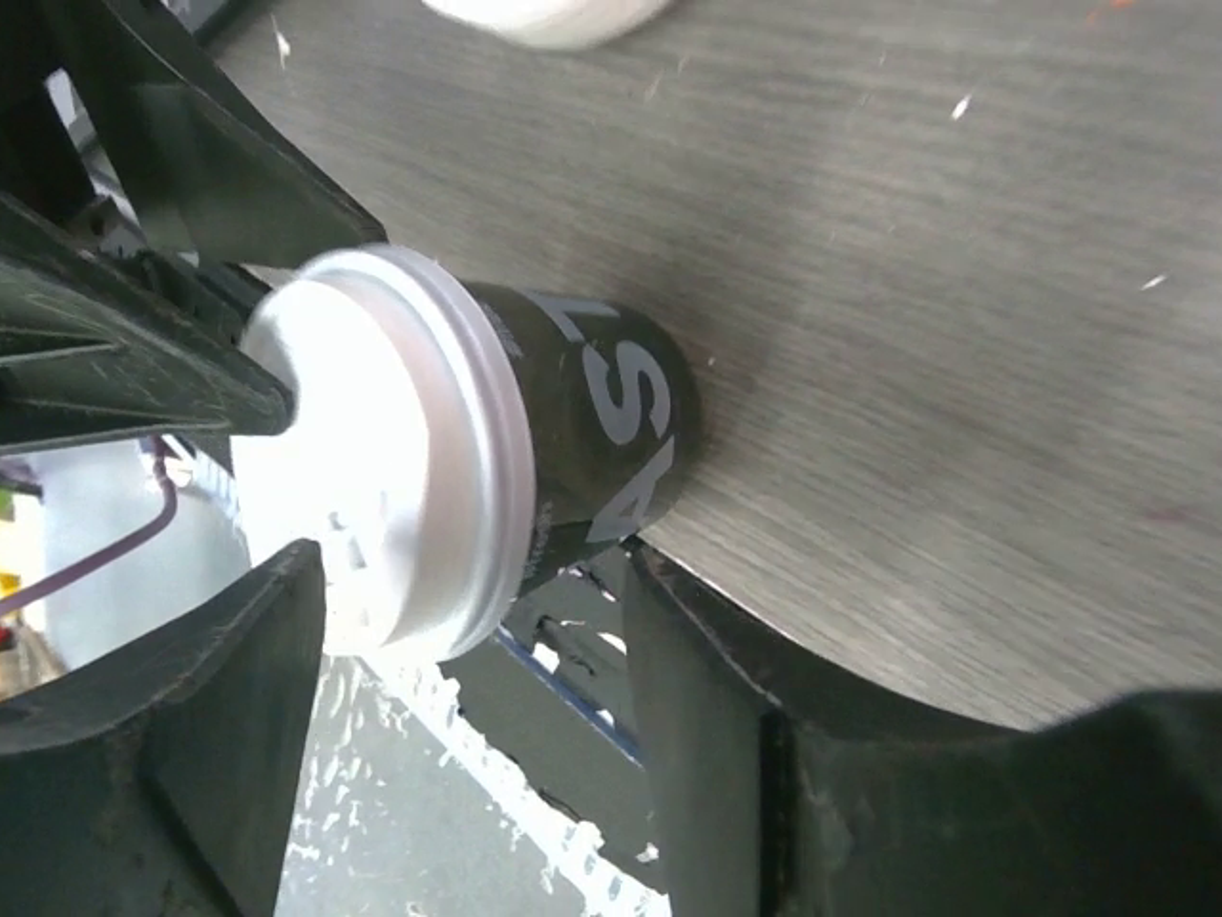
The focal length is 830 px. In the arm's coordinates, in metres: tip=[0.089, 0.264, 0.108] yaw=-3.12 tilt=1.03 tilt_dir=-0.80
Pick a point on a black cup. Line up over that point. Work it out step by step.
Black cup: at (596, 362)
Where the gripper would land: (471, 568)
Gap right in the picture ~ -0.012 m (measured parallel to the ground, though from here the point appears right of the landing spot)
Gap up in the picture ~ 0.034 m
Picture right, in the arm's axes = (cos(yaw), sin(yaw)) = (cos(-3.12), sin(-3.12)) = (-1.000, -0.022)
Picture up, in the arm's axes = (-sin(yaw), cos(yaw)) = (0.022, -1.000)
Move = gap right * picture right + gap up * picture up = -0.012 * (-1.000, -0.022) + 0.034 * (0.022, -1.000) = (0.013, -0.034) m
New position = tip + move = (0.089, 0.264) + (0.013, -0.034) = (0.102, 0.230) m
Length of the move = sqrt(0.013**2 + (-0.034)**2) = 0.036 m
Lined up already (within 0.02 m)? 0.036 >= 0.02, so no
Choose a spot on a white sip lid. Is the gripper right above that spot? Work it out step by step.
White sip lid: at (394, 478)
Where the gripper would land: (471, 568)
Gap right in the picture ~ -0.011 m
Gap up in the picture ~ 0.016 m
Picture right, in the arm's axes = (cos(yaw), sin(yaw)) = (cos(-3.12), sin(-3.12)) = (-1.000, -0.022)
Picture up, in the arm's axes = (-sin(yaw), cos(yaw)) = (0.022, -1.000)
Move = gap right * picture right + gap up * picture up = -0.011 * (-1.000, -0.022) + 0.016 * (0.022, -1.000) = (0.011, -0.016) m
New position = tip + move = (0.089, 0.264) + (0.011, -0.016) = (0.100, 0.248) m
Length of the move = sqrt(0.011**2 + (-0.016)**2) = 0.019 m
Lined up (within 0.02 m)? 0.019 < 0.02, so yes
